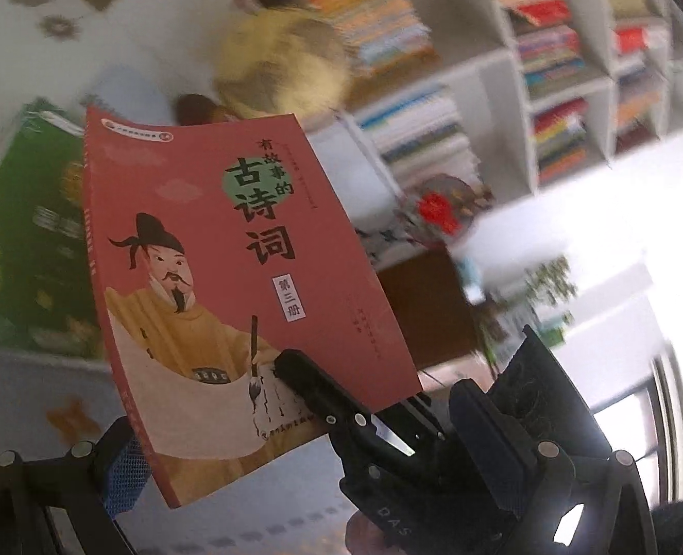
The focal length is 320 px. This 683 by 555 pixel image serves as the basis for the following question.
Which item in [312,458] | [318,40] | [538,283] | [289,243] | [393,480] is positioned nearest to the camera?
[393,480]

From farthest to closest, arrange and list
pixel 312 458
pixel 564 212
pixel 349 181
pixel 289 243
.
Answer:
pixel 564 212, pixel 349 181, pixel 312 458, pixel 289 243

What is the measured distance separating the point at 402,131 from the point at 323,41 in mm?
406

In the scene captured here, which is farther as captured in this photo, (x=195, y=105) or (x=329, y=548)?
(x=195, y=105)

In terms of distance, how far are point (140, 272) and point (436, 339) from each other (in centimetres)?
81.1

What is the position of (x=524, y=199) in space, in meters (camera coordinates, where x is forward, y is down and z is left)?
(0.839, -0.241, -0.569)

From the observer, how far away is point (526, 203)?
85.7 cm

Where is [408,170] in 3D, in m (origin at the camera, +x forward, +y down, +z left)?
(0.768, -0.273, -0.174)

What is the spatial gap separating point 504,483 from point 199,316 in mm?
141

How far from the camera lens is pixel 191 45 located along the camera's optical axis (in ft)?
1.23

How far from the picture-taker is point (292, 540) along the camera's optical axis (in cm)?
26.9

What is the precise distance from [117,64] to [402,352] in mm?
503

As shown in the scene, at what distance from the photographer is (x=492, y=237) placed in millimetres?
992

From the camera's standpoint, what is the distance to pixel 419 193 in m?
0.76

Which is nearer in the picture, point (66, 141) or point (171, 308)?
point (171, 308)

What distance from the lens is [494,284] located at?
1267 mm

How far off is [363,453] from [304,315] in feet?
0.26

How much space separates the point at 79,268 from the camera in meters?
0.19

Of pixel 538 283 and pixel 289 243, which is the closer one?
pixel 289 243

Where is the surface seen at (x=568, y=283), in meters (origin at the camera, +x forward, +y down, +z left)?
(1.200, 0.018, -1.064)

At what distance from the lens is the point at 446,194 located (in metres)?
0.75

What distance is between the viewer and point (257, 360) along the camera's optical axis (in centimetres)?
14.6

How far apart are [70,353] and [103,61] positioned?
0.39 m
